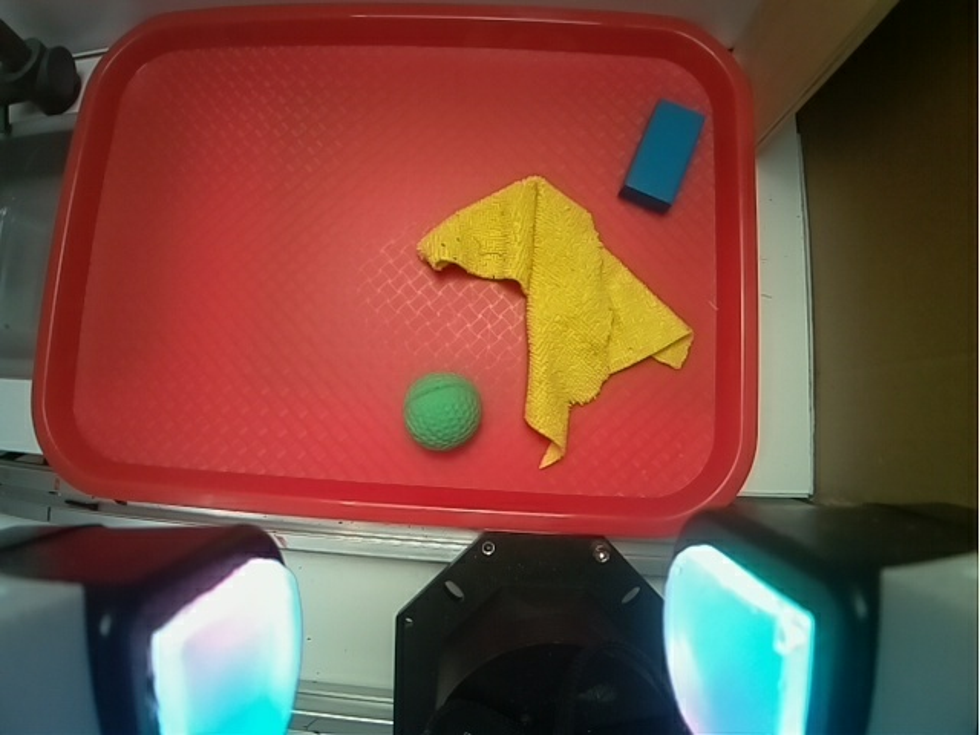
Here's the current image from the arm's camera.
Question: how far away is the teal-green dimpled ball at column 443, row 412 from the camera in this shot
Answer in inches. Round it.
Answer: ~10 inches

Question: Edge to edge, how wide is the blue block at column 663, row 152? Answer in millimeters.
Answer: ~31 millimeters

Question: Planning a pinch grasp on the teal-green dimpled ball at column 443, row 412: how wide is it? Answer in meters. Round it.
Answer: ~0.04 meters

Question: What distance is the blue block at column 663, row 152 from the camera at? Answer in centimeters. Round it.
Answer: ~29 centimeters

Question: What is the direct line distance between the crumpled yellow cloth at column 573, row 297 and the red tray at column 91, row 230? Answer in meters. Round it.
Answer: ~0.30 meters

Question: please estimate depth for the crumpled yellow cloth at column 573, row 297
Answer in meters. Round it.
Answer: ~0.28 meters

